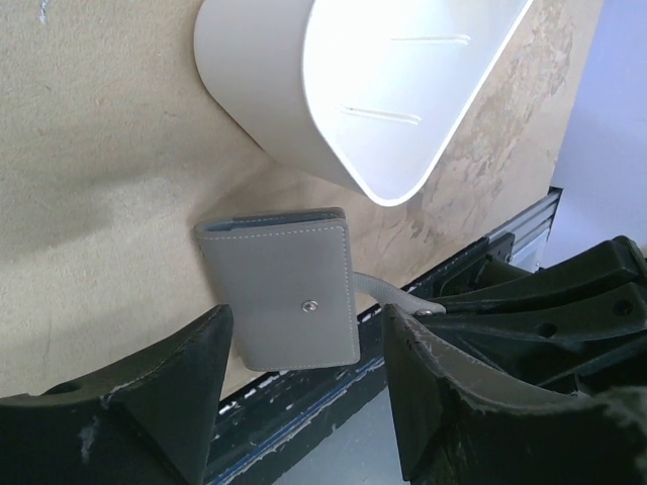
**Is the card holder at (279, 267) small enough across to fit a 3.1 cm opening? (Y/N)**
N

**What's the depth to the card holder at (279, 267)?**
Close to 20.5 cm.

